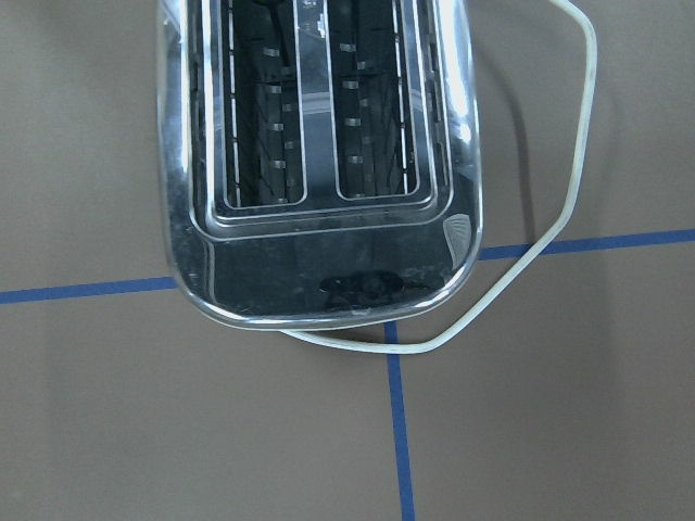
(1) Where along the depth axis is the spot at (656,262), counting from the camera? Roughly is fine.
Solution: 41 cm.
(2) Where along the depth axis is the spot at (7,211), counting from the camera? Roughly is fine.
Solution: 43 cm.
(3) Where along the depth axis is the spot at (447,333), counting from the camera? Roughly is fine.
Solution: 40 cm.
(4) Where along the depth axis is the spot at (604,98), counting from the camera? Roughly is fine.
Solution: 43 cm.
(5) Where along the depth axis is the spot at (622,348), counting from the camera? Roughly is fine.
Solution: 40 cm.
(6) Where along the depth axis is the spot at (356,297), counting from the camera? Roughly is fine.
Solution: 23 cm.
